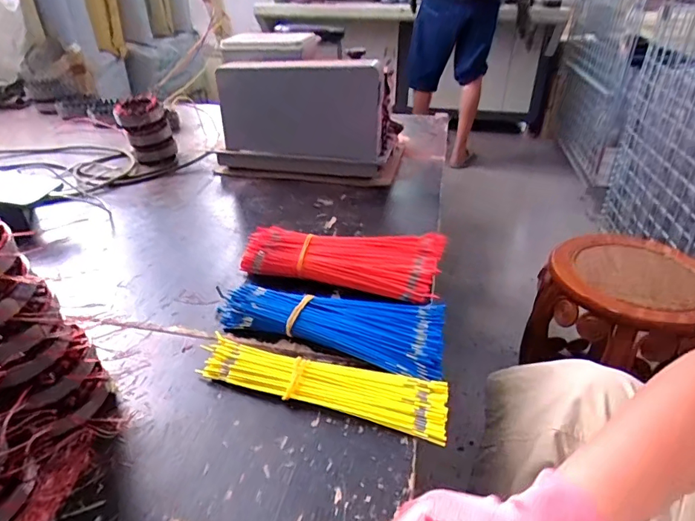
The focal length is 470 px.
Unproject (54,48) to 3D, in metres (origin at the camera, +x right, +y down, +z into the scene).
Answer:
(-1.038, -0.753, 1.646)

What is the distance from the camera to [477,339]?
1.30 meters

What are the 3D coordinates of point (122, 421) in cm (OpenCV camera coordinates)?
(-20.2, 14.5, 42.0)

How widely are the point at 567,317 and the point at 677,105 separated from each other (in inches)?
25.90

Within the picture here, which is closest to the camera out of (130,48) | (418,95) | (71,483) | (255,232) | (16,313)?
(16,313)

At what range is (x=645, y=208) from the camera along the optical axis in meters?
1.25

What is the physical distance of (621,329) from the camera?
2.713 feet

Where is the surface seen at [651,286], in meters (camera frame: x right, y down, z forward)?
(0.569, 0.048, 0.871)

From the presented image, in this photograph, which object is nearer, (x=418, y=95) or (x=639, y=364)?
(x=639, y=364)

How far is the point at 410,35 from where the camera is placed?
2.41m

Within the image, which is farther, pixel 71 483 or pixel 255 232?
pixel 255 232

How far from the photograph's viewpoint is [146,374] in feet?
1.53

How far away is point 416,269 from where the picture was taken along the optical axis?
1.830 feet

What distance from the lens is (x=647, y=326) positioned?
0.80 m

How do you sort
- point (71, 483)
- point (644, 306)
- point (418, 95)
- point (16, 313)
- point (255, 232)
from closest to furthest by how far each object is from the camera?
point (16, 313) < point (71, 483) < point (255, 232) < point (644, 306) < point (418, 95)

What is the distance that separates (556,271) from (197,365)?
0.72 meters

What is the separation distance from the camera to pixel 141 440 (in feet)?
1.33

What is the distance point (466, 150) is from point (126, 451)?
2.22 metres

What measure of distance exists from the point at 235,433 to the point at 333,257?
238 millimetres

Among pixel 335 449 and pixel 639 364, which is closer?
pixel 335 449

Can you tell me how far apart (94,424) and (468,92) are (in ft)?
7.39

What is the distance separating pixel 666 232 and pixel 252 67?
41.02 inches

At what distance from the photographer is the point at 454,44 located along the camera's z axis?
7.210 ft
